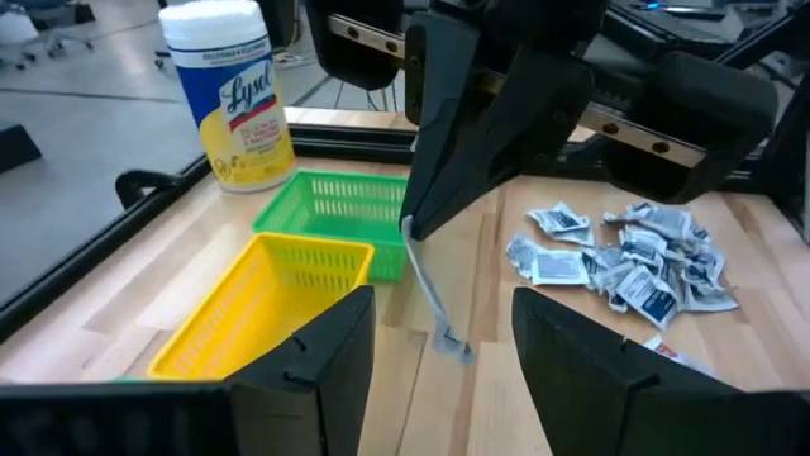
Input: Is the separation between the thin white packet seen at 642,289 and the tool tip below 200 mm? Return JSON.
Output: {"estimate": false}
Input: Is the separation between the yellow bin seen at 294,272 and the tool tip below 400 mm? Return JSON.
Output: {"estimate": true}
